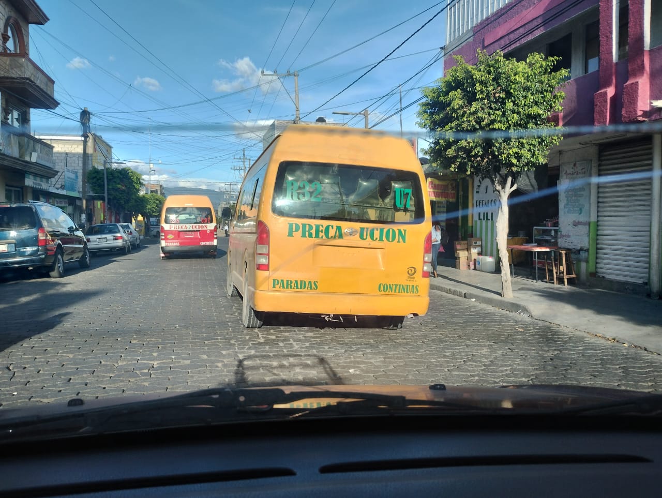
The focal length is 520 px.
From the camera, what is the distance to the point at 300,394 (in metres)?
2.37

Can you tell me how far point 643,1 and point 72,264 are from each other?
1787cm

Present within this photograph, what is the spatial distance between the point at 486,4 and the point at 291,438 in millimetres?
15605

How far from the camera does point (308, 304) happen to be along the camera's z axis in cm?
590

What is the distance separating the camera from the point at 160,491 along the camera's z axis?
1.68 metres

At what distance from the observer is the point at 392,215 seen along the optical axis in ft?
20.1

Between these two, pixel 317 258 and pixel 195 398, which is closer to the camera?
pixel 195 398

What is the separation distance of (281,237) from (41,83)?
2096cm

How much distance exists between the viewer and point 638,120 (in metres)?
9.15

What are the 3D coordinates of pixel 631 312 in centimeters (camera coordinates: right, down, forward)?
(507, 106, 868)

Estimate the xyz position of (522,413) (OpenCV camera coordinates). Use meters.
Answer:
(0.82, 0.71, 2.21)

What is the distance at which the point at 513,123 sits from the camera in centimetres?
961

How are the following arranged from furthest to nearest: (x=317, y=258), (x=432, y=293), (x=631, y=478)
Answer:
(x=432, y=293)
(x=317, y=258)
(x=631, y=478)

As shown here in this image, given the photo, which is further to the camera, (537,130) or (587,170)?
(587,170)

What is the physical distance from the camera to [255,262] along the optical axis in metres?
5.89

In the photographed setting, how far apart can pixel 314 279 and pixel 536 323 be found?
419cm

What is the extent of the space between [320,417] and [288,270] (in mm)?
3799

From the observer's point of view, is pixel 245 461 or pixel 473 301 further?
pixel 473 301

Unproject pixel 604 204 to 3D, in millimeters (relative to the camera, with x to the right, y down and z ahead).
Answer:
(6044, -982, 11367)

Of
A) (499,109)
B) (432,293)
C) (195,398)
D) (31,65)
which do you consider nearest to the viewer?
(195,398)

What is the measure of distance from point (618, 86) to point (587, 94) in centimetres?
98

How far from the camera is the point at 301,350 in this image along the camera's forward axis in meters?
5.89

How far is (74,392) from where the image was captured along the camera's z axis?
4285mm
